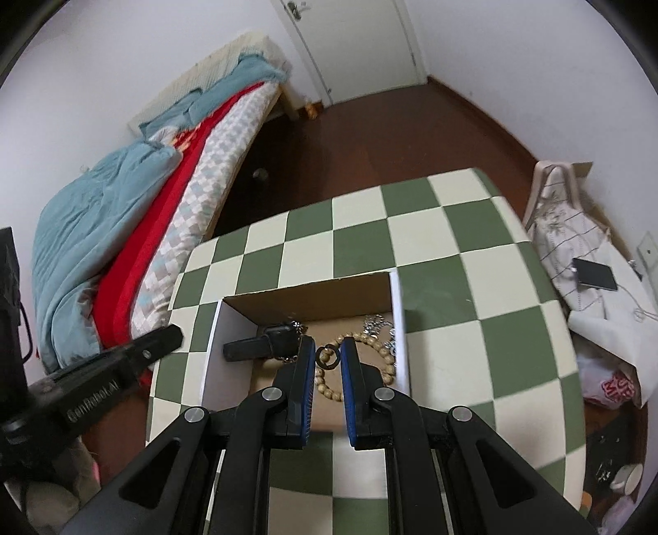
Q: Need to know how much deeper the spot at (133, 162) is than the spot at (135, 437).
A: about 0.130 m
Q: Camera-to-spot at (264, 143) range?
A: about 1.767 m
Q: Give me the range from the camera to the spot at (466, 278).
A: about 0.238 m
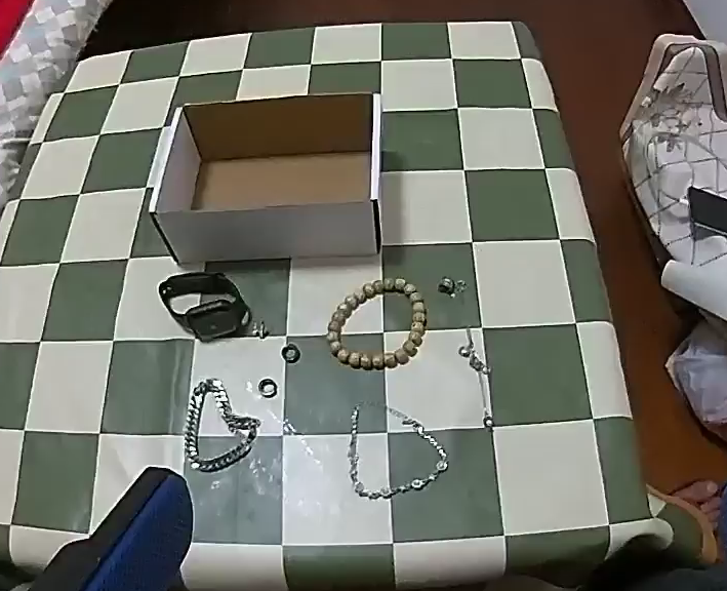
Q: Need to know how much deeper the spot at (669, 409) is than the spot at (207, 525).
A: about 0.449 m
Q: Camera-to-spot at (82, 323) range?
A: about 0.504 m
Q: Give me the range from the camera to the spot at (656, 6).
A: about 1.380 m
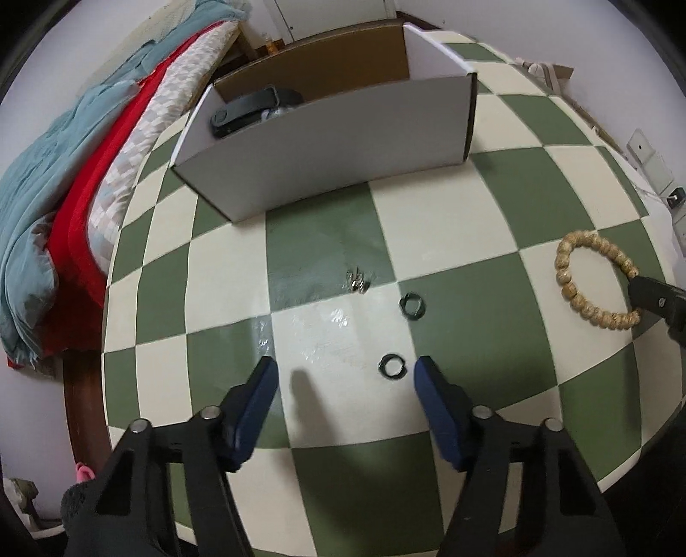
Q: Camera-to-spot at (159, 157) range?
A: about 0.272 m
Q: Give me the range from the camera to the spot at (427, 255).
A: about 0.138 m
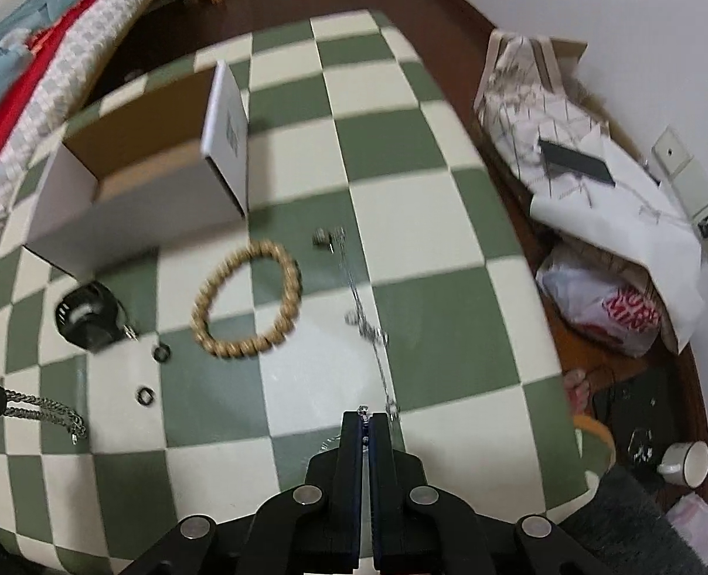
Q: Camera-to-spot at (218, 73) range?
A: about 0.223 m
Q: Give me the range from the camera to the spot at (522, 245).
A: about 0.708 m
